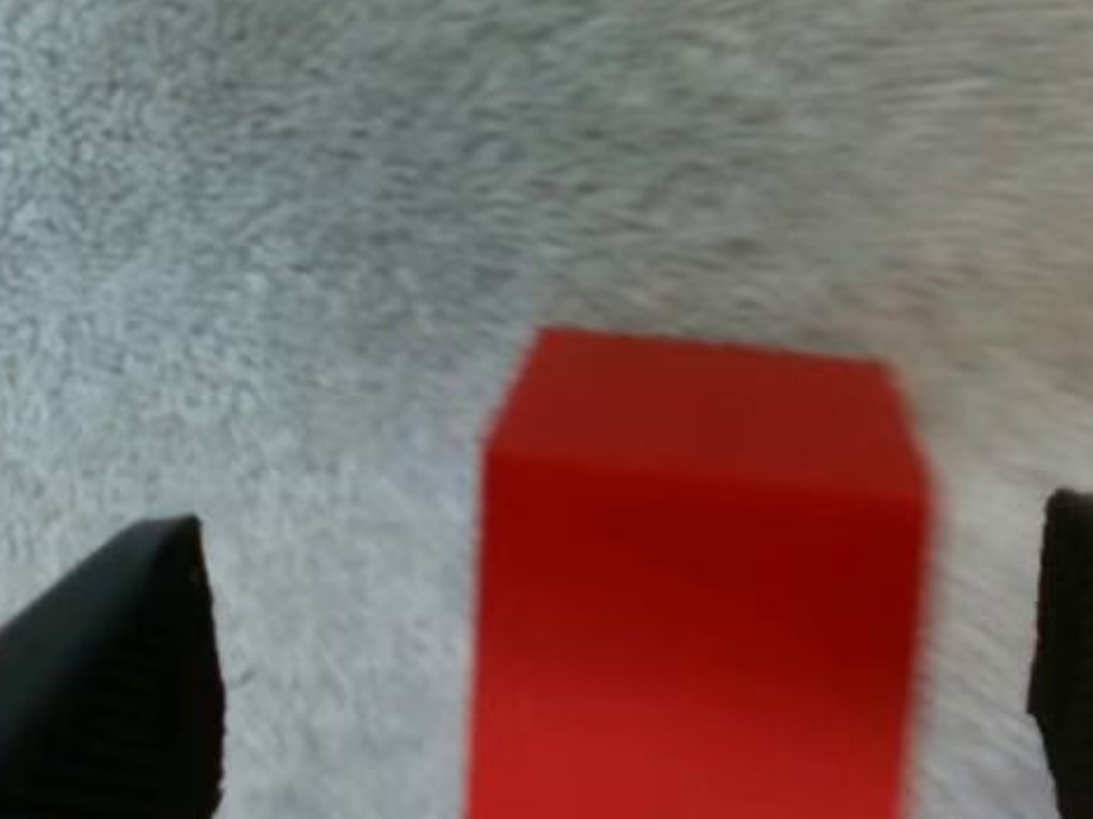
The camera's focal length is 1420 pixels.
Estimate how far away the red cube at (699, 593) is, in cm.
12.2
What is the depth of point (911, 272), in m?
0.157
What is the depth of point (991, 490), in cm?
16.0
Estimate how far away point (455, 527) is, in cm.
16.7
